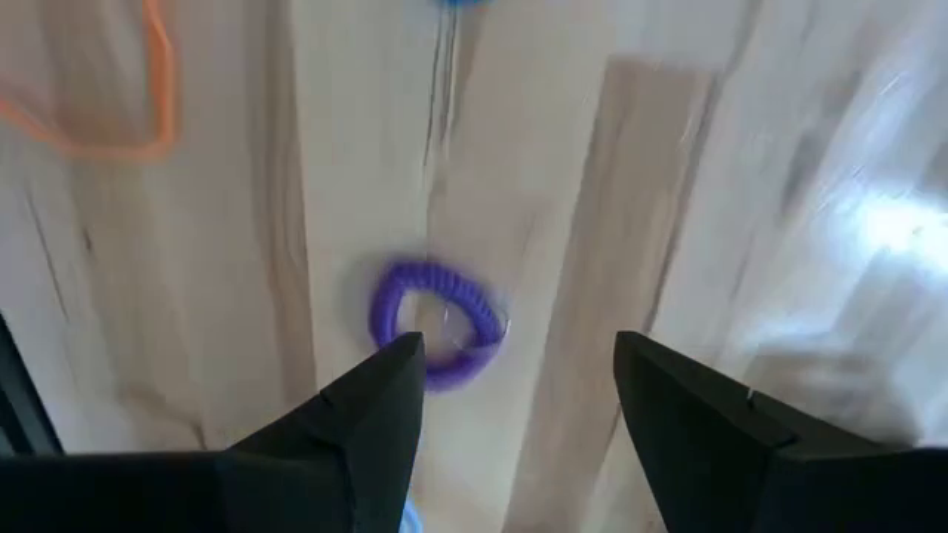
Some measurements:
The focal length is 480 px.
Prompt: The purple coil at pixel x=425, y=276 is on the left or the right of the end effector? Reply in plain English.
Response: From what I can see, left.

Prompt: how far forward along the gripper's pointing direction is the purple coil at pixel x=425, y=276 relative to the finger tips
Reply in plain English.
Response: Approx. 5.7 cm.

